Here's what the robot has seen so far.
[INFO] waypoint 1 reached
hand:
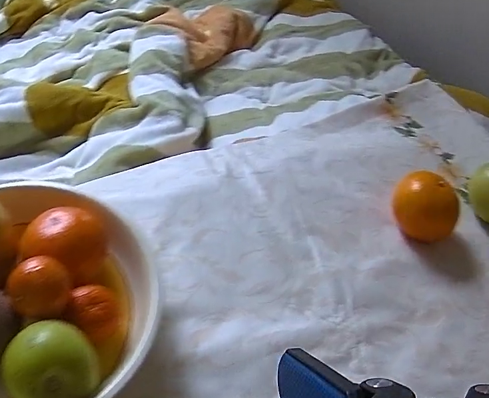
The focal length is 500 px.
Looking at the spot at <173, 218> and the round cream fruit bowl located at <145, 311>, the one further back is the spot at <173, 218>.
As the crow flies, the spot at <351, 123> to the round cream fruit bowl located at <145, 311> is 31.5cm.
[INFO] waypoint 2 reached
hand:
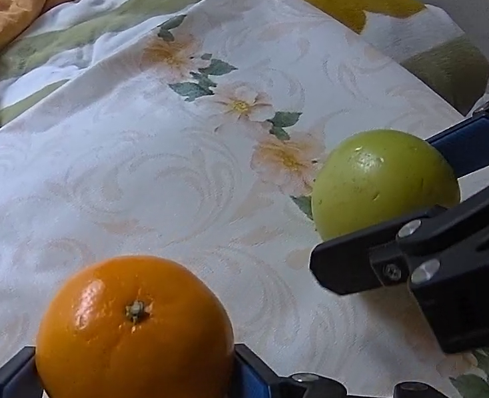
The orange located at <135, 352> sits 11.3cm from the camera.
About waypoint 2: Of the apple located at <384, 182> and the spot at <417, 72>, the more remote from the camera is the spot at <417, 72>.
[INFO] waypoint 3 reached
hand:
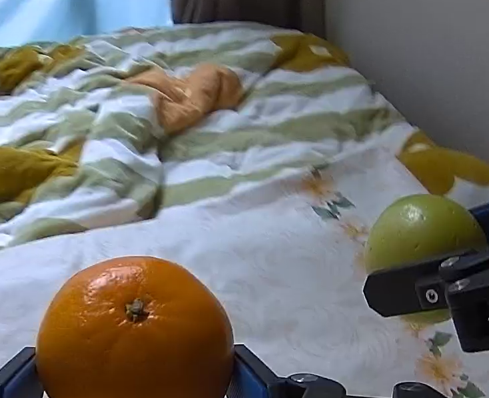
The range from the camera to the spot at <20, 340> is 29.0cm.
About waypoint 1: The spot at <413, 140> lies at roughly 48.7cm from the camera.
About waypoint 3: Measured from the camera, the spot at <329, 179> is 44.0cm away.
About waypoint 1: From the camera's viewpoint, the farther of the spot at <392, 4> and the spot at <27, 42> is the spot at <392, 4>.
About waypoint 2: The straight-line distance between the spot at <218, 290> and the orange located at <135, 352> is 6.8cm.
